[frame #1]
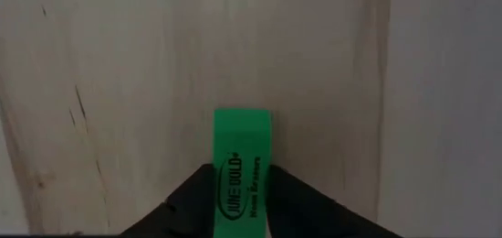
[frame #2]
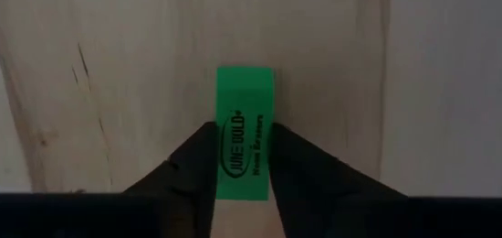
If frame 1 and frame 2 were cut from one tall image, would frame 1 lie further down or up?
Up.
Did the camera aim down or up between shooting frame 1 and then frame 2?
Down.
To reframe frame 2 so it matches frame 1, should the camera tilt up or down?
Up.
